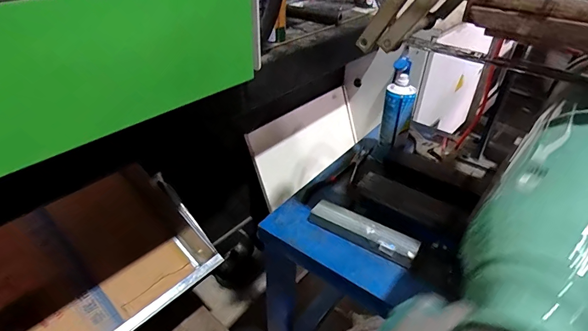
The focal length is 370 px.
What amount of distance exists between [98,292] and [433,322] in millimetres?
932

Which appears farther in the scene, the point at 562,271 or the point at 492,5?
the point at 492,5

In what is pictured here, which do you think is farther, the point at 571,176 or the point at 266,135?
the point at 266,135

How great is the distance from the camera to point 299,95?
1.272 meters

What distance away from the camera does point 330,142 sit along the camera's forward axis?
4.917ft

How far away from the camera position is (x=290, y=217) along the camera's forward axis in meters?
0.711

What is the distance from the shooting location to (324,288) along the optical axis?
113.4 centimetres

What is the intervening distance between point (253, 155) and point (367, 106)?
620 millimetres

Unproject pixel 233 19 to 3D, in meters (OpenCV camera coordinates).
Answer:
(-0.123, -0.296, 0.748)

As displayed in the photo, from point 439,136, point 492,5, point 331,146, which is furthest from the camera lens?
point 331,146

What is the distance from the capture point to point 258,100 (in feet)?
3.320

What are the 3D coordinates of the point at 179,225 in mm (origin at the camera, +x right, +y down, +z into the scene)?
(-387, 204, 1242)

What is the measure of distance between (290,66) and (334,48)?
247 millimetres

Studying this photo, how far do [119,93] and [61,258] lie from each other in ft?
1.937

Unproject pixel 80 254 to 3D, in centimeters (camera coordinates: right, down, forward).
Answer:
(-60.1, 25.2, 103.7)

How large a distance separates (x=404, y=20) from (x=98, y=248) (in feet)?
3.414

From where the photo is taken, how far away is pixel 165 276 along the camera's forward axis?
106.8 centimetres

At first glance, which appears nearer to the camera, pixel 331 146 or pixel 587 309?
pixel 587 309

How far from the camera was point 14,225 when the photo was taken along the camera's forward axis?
85.4cm

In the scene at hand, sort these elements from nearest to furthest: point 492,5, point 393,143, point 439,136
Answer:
point 492,5, point 393,143, point 439,136

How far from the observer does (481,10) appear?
1.381 ft

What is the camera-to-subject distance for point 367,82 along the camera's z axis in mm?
1516

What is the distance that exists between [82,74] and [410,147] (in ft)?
2.386
